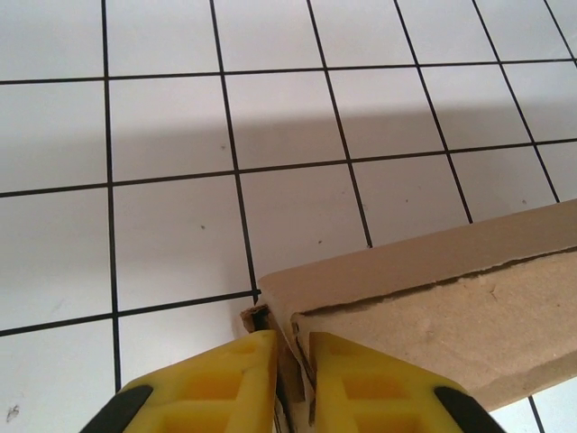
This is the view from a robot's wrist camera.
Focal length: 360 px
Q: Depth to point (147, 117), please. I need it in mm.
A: 300 millimetres
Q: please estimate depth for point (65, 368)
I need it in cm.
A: 23.5 centimetres
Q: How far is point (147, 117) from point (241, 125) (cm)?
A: 7.9 centimetres
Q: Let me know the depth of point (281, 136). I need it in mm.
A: 315 millimetres
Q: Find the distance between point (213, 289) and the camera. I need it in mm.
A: 266 millimetres
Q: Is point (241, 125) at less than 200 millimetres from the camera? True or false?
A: False
